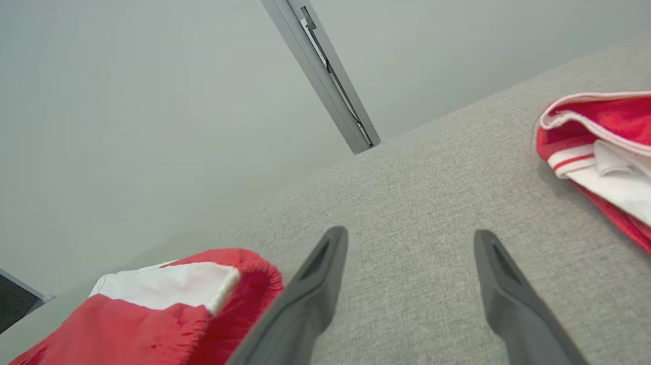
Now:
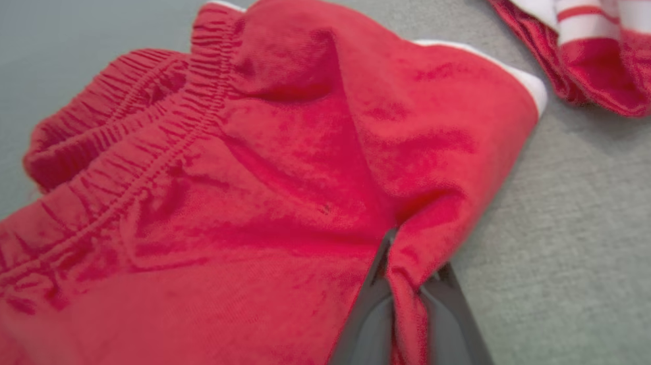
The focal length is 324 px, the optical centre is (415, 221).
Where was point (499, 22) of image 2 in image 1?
[608, 223]
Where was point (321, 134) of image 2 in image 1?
out of view
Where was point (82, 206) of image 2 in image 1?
out of view
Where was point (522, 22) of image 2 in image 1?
[645, 234]
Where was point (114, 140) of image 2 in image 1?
out of view
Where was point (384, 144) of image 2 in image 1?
out of view
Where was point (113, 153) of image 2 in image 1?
out of view
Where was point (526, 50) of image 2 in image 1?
out of view
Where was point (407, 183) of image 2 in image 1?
out of view
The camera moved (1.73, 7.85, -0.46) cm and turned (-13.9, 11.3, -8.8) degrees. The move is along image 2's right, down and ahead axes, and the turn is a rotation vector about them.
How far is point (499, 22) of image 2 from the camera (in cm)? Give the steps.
Match in image 1: (608, 223)
Lens distortion: small
Without the rotation = (608, 223) rotated by (13.9, -11.3, 8.8) degrees = (536, 170)
Disparity in y = 170 − 22 = 148 px
Pixels from centre = 170 − 221 = -51 px
Depth = (focal length × move down − pixels from centre × move ahead) ÷ disparity = (324 × 7.85 − (-51) × (-0.46)) ÷ 148 = (2543.4 − 23.46) ÷ 148 = 2519.94 ÷ 148 = 17.0 cm
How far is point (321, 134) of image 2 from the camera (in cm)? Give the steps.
Match in image 1: out of view, so can't triangulate
Depth ≈ 10.2 cm
